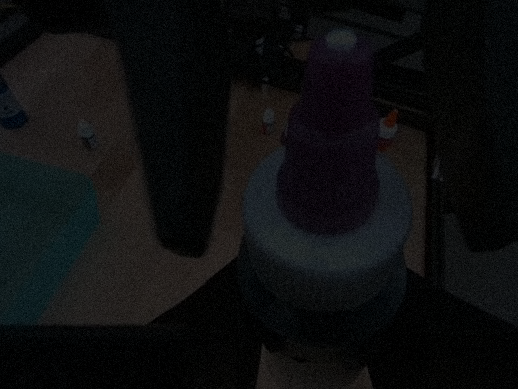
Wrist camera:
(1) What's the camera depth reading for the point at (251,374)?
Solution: Approximately 7.9 centimeters
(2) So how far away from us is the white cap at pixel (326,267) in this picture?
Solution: Approximately 5.5 centimeters
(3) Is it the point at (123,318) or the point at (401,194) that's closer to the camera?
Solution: The point at (401,194)
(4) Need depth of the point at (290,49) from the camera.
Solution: Approximately 68.2 centimeters
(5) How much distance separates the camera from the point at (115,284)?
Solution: Approximately 41.1 centimeters
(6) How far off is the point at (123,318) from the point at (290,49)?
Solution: Approximately 55.1 centimeters
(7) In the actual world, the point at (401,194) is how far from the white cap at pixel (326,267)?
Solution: Approximately 1.9 centimeters
